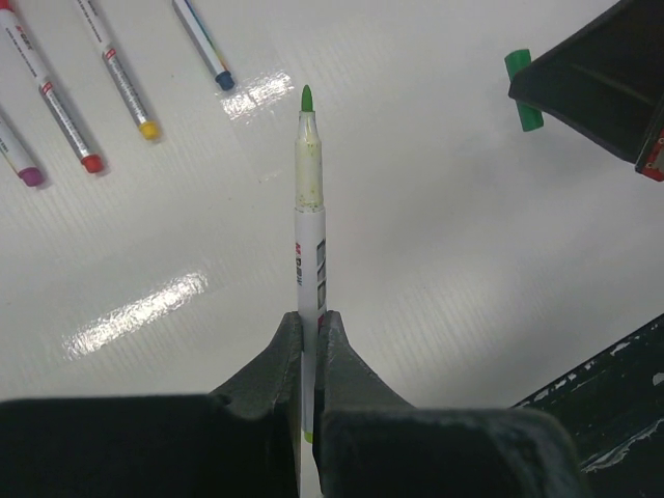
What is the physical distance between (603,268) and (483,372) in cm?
11.7

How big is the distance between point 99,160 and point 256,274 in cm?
11.5

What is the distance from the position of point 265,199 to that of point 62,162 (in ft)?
0.399

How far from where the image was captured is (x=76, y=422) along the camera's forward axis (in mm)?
32

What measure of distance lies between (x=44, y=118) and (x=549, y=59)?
278mm

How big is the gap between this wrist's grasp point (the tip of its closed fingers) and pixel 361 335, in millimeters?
121

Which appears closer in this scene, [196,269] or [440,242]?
[196,269]

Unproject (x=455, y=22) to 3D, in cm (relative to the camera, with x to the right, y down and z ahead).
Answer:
(8.2, -15.8, 27.4)

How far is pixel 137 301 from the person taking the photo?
0.803 ft

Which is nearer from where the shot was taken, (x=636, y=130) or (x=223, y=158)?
(x=636, y=130)

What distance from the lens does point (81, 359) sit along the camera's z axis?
0.240 m

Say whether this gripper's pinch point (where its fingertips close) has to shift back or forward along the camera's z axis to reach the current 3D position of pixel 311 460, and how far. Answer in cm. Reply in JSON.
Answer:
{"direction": "back", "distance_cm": 9.8}

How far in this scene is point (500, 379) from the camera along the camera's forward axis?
27.7 centimetres

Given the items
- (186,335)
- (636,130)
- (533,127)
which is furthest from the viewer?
(186,335)

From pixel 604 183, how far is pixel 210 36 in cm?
28.9

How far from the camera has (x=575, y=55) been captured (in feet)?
0.568

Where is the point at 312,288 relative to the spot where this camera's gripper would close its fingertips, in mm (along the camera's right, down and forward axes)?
(0, -13, -14)

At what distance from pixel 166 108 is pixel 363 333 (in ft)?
0.618

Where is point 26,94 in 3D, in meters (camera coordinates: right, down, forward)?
(-0.184, -0.093, 0.236)

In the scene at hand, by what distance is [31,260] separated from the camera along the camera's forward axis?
0.236 meters

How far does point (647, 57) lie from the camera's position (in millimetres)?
150

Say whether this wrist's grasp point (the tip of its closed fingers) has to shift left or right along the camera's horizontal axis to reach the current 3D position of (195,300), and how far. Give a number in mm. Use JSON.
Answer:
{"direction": "left", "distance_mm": 80}

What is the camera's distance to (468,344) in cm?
27.4

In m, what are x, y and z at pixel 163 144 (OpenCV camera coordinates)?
(-0.107, -0.066, 0.247)

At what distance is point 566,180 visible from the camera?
0.935 ft

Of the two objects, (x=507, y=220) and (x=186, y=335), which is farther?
(x=507, y=220)

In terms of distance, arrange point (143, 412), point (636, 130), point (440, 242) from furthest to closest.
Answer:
1. point (440, 242)
2. point (636, 130)
3. point (143, 412)
